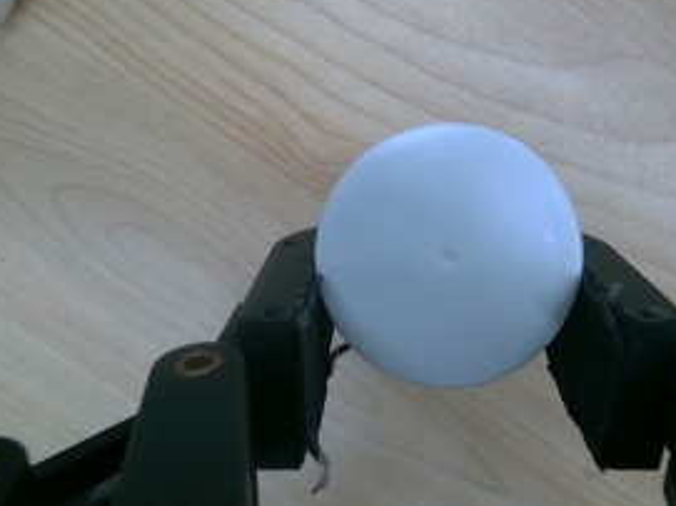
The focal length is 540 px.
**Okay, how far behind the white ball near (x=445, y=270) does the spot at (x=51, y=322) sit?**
Around 11 centimeters, I think.

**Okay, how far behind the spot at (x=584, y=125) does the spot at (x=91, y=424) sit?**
Around 4 centimeters, I think.

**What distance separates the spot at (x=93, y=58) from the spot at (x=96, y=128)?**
2 centimeters or so.

